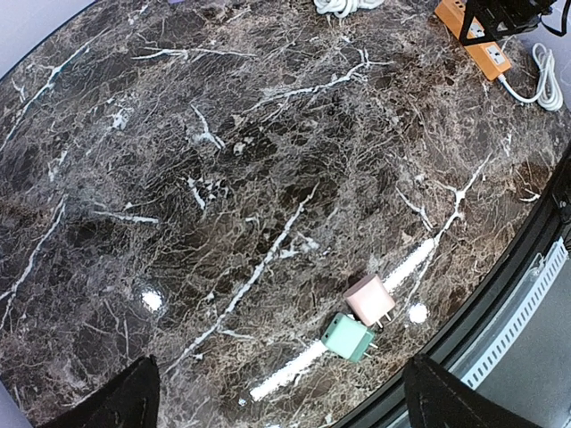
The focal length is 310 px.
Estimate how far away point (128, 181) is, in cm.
32.8
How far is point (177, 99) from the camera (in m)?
0.34
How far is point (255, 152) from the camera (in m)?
0.34
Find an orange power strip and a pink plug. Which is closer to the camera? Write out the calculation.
Orange power strip: pixel (488, 55), depth ≈ 36.7 cm
Pink plug: pixel (368, 298), depth ≈ 30.5 cm
Depths: 30.5 < 36.7
Closer to the camera: pink plug
